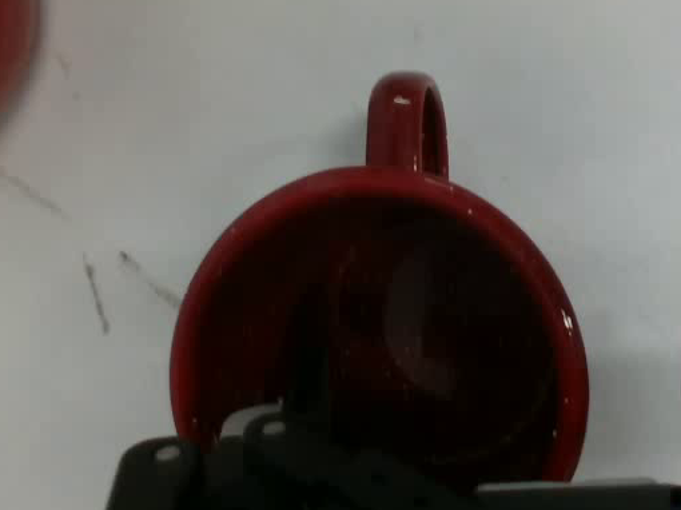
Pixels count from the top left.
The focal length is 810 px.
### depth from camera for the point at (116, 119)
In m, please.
It's roughly 0.30 metres from the lens.

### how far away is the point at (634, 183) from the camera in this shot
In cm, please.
Roughly 25 centimetres from the viewpoint.

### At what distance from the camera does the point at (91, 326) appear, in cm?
It's 30 centimetres away.

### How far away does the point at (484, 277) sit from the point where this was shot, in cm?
It's roughly 25 centimetres from the lens.

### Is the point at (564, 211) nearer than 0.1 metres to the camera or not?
No.

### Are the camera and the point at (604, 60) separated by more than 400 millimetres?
No.

